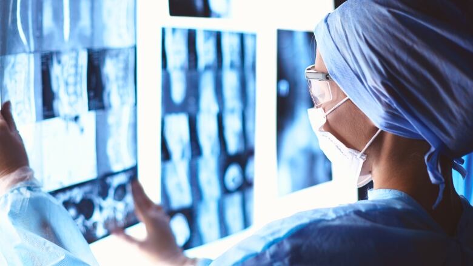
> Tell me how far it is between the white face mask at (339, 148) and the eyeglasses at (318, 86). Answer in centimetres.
Around 9.6 centimetres.
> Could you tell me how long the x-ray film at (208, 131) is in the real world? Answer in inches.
I'd put the x-ray film at (208, 131) at 14.5 inches.
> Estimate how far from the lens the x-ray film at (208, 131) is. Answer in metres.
Around 1.305 metres.
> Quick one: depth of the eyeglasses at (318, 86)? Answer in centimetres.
109.5 centimetres, roughly.
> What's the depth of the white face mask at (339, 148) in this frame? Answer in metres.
Estimated at 1.084 metres.
